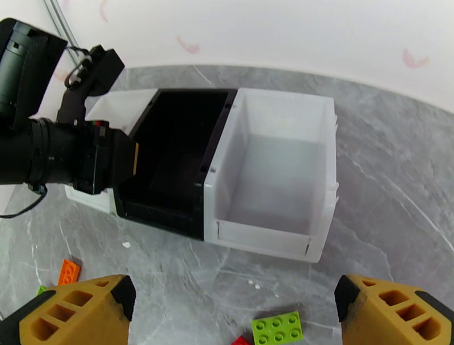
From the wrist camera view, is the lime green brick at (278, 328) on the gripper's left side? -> No.
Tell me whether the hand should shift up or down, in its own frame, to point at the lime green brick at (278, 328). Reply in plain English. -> To aim directly at the lime green brick at (278, 328), the end effector must shift, in its own frame, down.
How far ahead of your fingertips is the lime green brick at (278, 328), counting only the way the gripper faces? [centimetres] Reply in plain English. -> The fingertips would draw level with the lime green brick at (278, 328) after a forward move of 4.4 centimetres.
